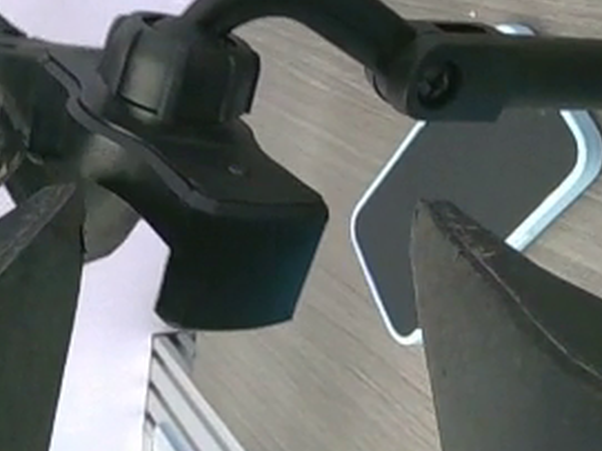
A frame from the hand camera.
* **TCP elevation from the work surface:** 19 cm.
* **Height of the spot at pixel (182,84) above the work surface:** 20 cm.
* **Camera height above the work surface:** 26 cm.
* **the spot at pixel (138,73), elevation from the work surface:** 21 cm.
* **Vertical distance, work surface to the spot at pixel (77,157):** 22 cm.
